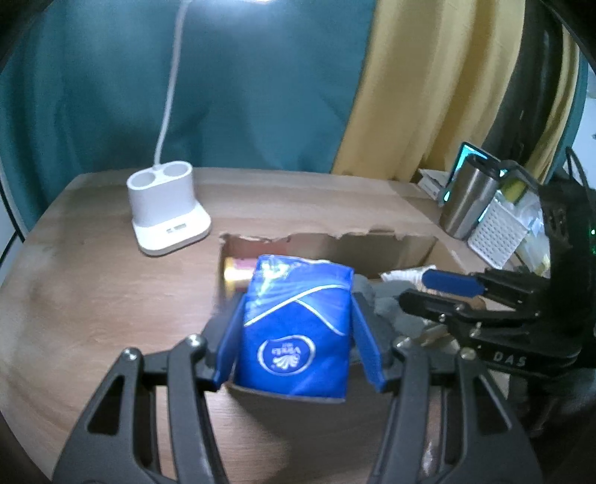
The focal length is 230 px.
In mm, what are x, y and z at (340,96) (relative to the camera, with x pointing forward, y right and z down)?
(356, 81, -267)

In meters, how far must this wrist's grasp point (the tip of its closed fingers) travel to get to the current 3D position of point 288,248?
0.088

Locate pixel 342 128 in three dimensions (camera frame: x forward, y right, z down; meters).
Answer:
(0.409, 0.090, -0.223)

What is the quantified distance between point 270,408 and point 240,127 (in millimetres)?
416

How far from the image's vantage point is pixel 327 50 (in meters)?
0.283

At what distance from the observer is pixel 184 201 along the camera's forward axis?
0.274m

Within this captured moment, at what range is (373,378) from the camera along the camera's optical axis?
0.072 m

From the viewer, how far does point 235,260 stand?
0.183m

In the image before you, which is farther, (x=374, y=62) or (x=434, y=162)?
(x=434, y=162)

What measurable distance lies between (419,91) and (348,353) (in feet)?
1.561

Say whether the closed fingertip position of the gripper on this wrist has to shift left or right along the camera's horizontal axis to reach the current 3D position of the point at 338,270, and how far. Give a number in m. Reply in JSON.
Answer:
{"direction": "right", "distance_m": 0.023}

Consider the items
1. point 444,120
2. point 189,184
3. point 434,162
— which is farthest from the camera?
point 434,162

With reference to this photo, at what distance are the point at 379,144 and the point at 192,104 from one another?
37.9cm

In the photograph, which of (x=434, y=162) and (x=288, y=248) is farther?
(x=434, y=162)

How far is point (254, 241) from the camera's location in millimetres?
201

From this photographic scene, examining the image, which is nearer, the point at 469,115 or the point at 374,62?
the point at 374,62

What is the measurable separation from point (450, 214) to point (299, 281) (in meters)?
0.403

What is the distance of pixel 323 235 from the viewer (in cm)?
21.4

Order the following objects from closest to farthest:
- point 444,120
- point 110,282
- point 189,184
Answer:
point 110,282
point 189,184
point 444,120

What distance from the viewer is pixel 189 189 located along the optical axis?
272 millimetres

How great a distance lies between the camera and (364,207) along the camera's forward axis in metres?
0.403

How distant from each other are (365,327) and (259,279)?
0.191 ft

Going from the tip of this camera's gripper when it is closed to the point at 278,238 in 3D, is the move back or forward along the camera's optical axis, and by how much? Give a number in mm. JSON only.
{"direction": "forward", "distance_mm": 76}

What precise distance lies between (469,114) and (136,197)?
2.332 ft

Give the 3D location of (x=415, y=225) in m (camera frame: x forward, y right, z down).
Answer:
(0.393, 0.227, -0.031)

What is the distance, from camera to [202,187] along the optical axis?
36.6cm

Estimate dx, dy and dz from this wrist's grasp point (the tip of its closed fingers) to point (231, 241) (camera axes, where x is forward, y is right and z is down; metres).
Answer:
(0.064, -0.057, -0.035)
